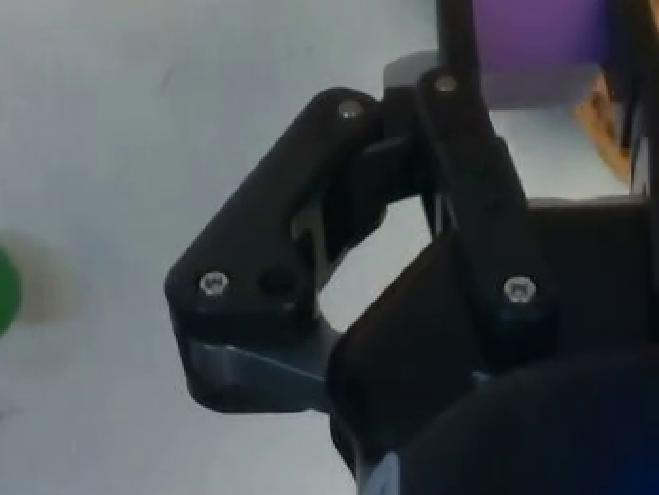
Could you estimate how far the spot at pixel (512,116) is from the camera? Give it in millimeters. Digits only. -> 415
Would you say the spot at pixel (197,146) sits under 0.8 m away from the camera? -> yes
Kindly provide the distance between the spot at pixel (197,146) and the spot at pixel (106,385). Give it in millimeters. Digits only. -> 119
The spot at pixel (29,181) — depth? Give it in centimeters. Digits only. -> 42.5
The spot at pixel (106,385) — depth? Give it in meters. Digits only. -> 0.480
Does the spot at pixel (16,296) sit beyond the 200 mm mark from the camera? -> yes
